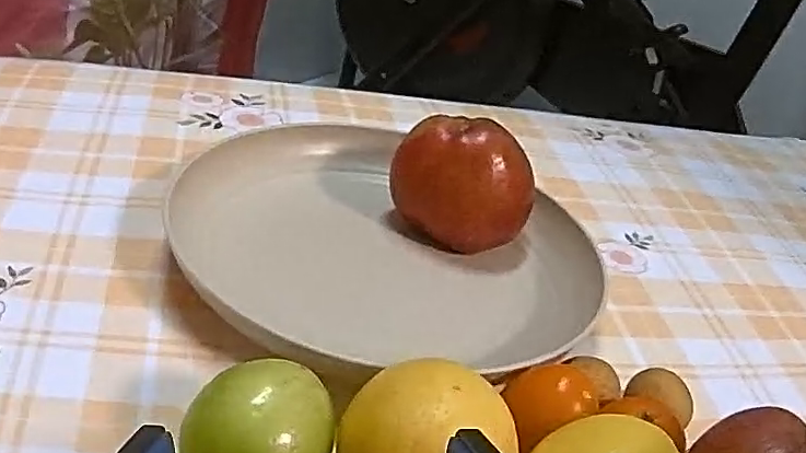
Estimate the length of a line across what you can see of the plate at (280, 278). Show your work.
True size ≈ 18.6 cm
Edge pixels: (173, 179), (571, 345)
Apparent size = √((571 - 173)² + (345 - 179)²) = 431 px
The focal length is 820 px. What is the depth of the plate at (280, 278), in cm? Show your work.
Depth = focal length · true size / apparent size = 820 · 18.6 / 431 = 35.4 cm
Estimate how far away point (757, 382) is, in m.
0.34
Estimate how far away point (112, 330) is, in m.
0.31
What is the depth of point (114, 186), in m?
0.40
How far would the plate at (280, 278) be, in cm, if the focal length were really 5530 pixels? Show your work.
Depth = focal length · true size / apparent size = 5530 · 18.6 / 431 = 238.6 cm
